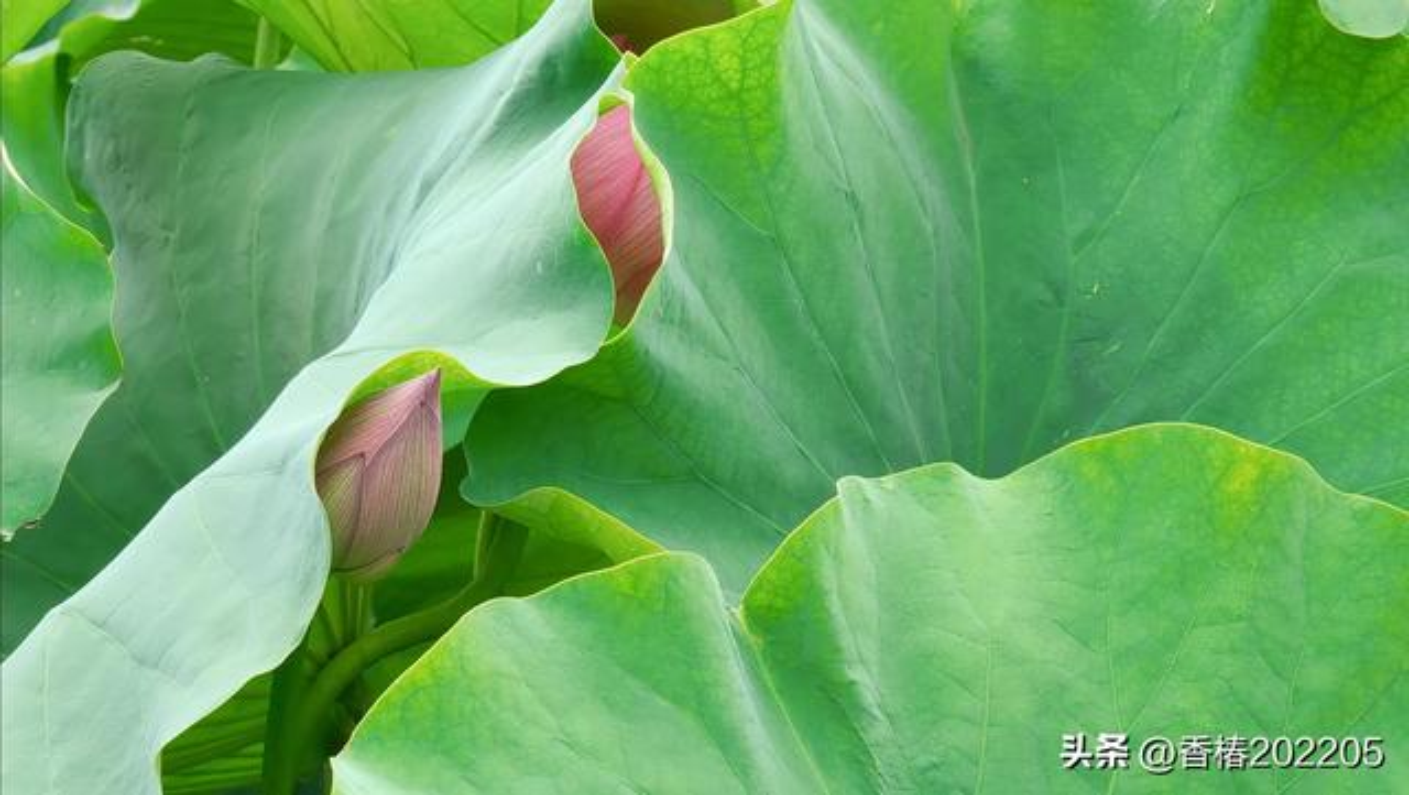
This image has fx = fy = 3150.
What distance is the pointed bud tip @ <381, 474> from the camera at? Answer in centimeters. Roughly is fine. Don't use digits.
One hundred thirty-seven centimetres
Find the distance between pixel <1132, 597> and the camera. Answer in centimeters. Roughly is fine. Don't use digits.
One hundred twenty centimetres
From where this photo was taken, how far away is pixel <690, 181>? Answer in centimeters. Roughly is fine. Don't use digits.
One hundred forty-seven centimetres
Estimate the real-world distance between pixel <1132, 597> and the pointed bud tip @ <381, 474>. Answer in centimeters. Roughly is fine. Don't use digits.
Thirty-five centimetres
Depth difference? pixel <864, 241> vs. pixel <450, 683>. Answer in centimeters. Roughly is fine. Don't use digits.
Thirty-one centimetres
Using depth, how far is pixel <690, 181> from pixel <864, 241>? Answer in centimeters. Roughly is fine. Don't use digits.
Nine centimetres
